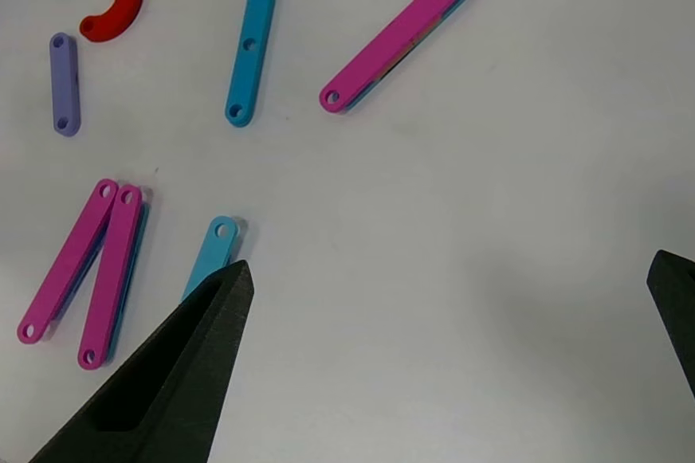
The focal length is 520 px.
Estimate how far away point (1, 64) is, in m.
0.427
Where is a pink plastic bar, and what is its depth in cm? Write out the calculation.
Position in the image: (72, 257)
Endpoints: (25, 343), (114, 182)
Size in the image = sqrt((114 - 25)^2 + (343 - 182)^2) = 184 px
Actual size ≈ 12.9 cm
Depth = focal length * actual size / size in the image = 520 * 12.9 / 184 = 36.5 cm
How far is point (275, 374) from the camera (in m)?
0.323
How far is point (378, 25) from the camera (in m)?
0.349
